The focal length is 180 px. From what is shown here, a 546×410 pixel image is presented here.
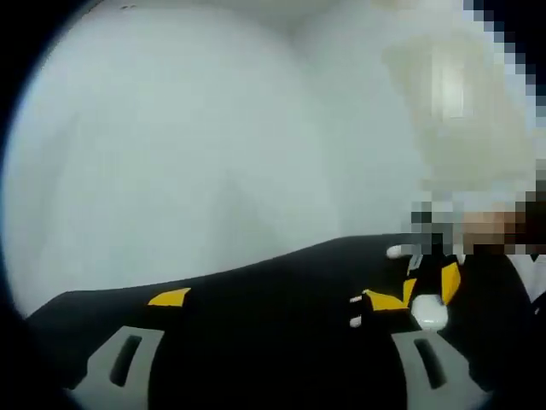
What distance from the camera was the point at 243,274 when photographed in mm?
466

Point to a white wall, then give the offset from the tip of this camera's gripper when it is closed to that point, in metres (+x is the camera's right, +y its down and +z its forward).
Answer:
[171,137], offset (-0.340, -0.284, 0.343)

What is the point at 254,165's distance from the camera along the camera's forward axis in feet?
2.136

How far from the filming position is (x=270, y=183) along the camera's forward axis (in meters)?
0.686

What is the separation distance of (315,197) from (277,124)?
38.1 cm

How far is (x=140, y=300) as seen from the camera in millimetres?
265

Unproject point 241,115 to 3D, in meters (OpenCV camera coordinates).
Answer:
(-0.146, -0.375, 0.636)

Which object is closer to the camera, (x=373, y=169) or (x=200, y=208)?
(x=200, y=208)

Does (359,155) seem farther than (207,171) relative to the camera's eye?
Yes

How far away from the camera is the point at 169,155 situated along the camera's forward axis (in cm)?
46.3

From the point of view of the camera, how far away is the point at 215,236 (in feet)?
1.757

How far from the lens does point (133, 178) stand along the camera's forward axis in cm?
38.9

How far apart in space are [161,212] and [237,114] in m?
0.459

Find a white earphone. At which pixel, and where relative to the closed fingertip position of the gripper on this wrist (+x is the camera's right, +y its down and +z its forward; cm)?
(398, 252), offset (27.9, 4.6, 21.7)

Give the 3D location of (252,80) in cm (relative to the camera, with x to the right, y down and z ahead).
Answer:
(-12.1, -60.9, 68.4)

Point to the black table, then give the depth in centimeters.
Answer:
(256, 290), 32.9 centimeters

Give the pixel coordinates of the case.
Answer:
[429, 312]

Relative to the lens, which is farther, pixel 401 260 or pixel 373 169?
pixel 373 169

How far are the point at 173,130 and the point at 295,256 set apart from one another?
0.595 meters

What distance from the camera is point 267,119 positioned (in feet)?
2.331

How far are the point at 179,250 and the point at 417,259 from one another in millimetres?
558
